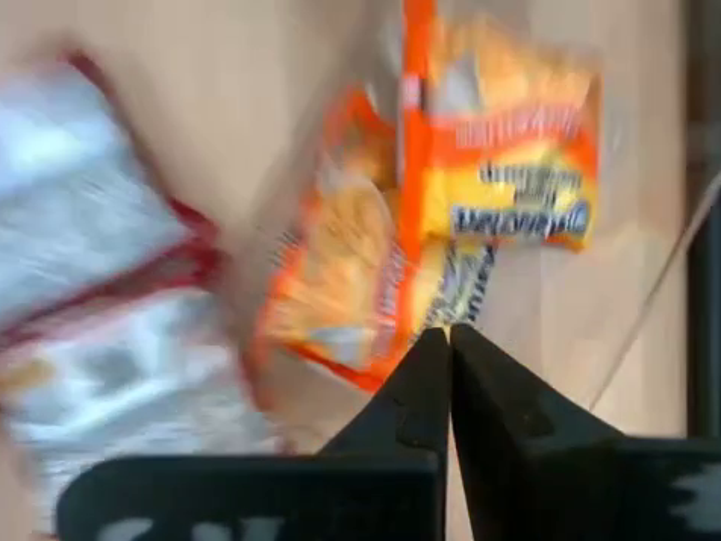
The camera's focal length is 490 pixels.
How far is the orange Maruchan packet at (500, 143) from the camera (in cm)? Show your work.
Actual size ~ 9.3 cm
Edges: (498, 240), (503, 30)
Size in pixels = sqrt((503 - 498)**2 + (240 - 30)**2) = 210 px
Distance from the camera = focal length * actual size / size in pixels = 490 * 9.3 / 210 = 21.7 cm
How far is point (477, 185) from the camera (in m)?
0.211
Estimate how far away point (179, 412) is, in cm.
23.5
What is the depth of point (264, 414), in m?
0.249
